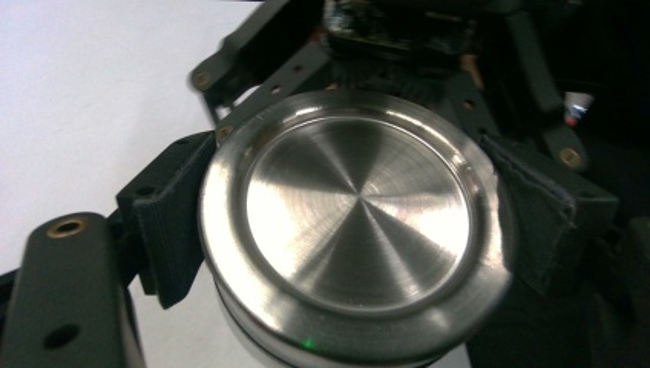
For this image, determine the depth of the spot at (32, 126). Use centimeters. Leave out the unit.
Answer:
28.0
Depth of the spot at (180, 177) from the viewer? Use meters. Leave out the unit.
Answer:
0.082
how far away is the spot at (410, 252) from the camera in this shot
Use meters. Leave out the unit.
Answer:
0.079
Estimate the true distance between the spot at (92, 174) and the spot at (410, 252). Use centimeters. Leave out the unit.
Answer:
26.8
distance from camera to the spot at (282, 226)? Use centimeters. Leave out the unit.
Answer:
8.0
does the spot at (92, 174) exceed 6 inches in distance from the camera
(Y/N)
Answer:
Y
